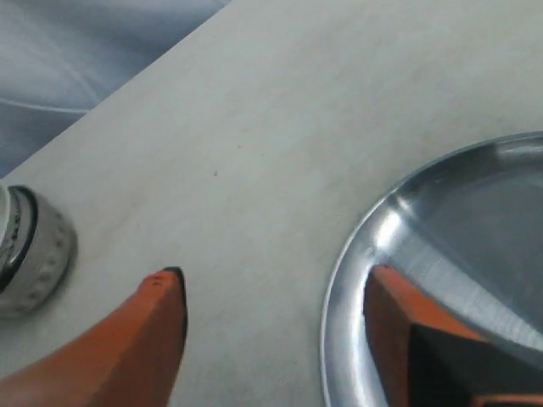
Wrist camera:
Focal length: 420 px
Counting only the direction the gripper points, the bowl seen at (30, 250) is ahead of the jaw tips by 21.9cm.
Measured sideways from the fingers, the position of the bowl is 20.7cm to the left.
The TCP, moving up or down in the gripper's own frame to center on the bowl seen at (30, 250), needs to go 10.8cm down.
